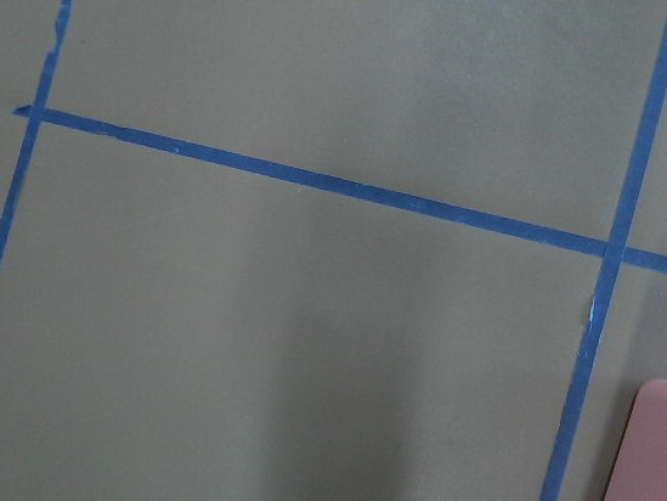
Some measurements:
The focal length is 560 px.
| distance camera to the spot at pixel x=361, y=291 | 14.2 in |
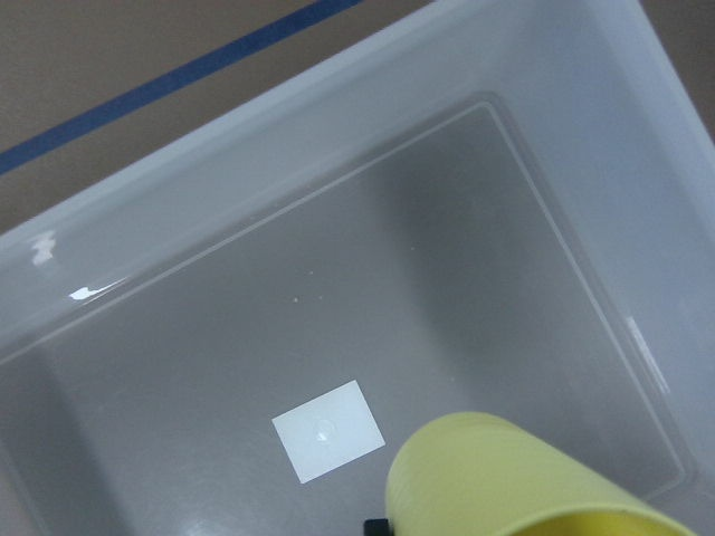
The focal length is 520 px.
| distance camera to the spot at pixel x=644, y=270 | 10.0 in |
